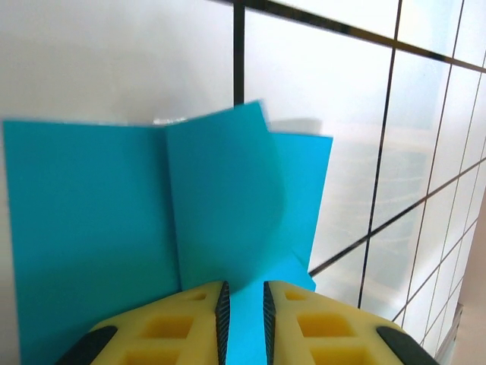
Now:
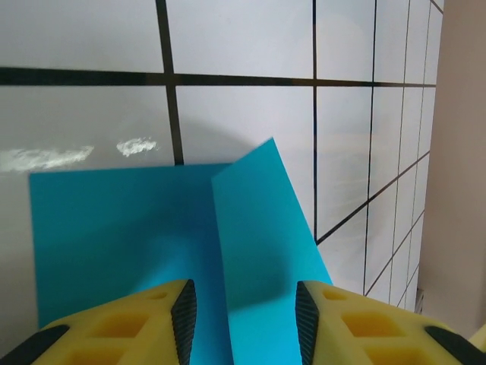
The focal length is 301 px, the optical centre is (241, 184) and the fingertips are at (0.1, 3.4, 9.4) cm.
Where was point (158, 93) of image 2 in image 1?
[223, 17]
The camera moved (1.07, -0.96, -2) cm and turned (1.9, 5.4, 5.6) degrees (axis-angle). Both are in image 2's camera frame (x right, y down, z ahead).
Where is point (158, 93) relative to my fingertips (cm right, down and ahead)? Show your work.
Same point in image 1: (223, 17)
Lens distortion: small
Corrected for the turn = (223, 17) rotated by (-1.9, -5.4, -5.6) degrees = (179, 32)
Shift in y = 32 - 93 = -61 px
Pixels from centre = 32 - 184 = -152 px
Depth = (focal length * move down - pixels from centre * move ahead) / shift = (301 * (-0.96) - (-152) * (-2)) / (-61) = (-288.96 - 304) / (-61) = -592.96 / (-61) = 9.7 cm
Right of the camera = (x - centre x) * depth / focal length = (158 - 241) * 9.7 / 301 = -2.7 cm
Down from the camera = (y - centre y) * depth / focal length = (93 - 184) * 9.7 / 301 = -2.9 cm
From the fingertips = (right, down, depth) - fingertips = (-2.7, -2.9, 9.7) - (0.1, 3.4, 9.4) = (-2.8, -6.3, 0.3) cm
Between the fingers? no
